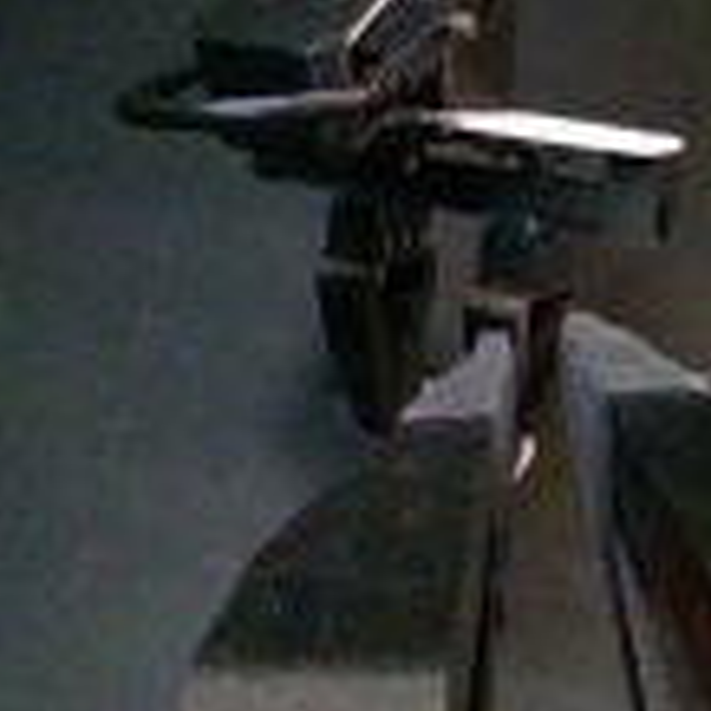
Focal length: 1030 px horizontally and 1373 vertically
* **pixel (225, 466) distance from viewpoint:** 41 centimetres
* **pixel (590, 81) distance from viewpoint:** 52 centimetres
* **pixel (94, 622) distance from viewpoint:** 38 centimetres
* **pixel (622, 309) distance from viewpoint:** 44 centimetres
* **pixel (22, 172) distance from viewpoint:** 50 centimetres
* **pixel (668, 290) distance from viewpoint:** 44 centimetres
